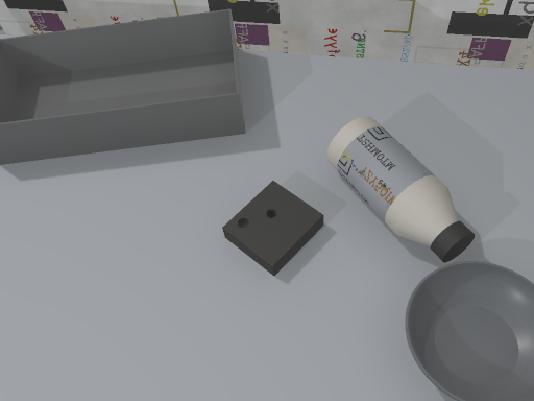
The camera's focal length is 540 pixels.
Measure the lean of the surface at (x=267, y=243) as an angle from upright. about 90°
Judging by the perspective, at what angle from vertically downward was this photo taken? about 35°
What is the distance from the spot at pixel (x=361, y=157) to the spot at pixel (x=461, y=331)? about 14.7 centimetres
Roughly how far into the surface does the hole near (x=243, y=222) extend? about 0.5 centimetres
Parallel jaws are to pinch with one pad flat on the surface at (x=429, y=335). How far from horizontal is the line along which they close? about 59°
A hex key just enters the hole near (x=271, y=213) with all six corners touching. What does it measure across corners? about 0.9 centimetres
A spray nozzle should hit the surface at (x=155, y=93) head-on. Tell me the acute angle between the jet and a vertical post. about 0°
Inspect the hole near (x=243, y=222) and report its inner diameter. about 0.9 centimetres
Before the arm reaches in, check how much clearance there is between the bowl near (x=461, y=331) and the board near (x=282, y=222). about 9.2 centimetres
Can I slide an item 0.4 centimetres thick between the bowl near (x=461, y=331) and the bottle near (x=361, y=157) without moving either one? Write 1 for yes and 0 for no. 1
